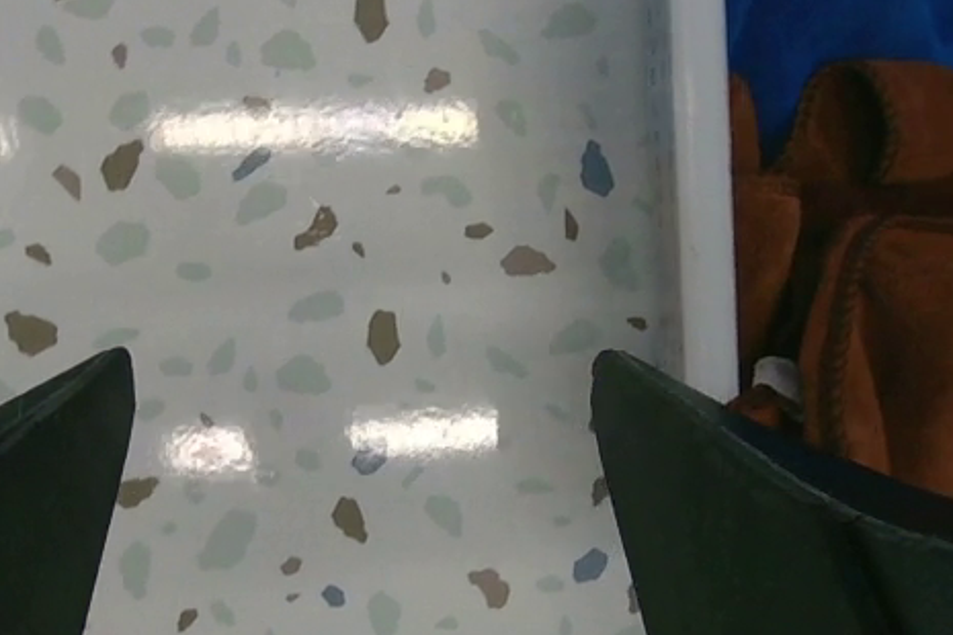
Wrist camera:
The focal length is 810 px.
The distance from the fingertips to the cloth near (874, 230) is 169 mm.
